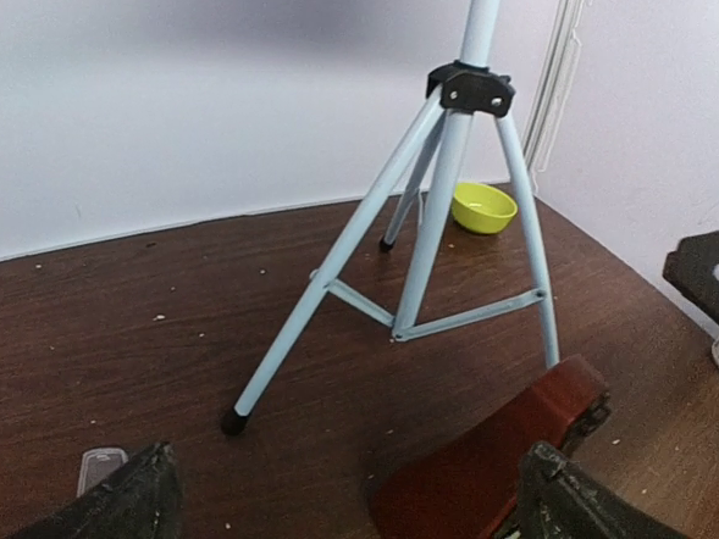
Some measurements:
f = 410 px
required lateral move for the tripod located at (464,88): right
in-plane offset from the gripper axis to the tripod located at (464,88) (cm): 7.3 to the right, 8.7 up
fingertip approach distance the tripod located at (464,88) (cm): 20.6
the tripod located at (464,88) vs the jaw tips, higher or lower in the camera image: higher
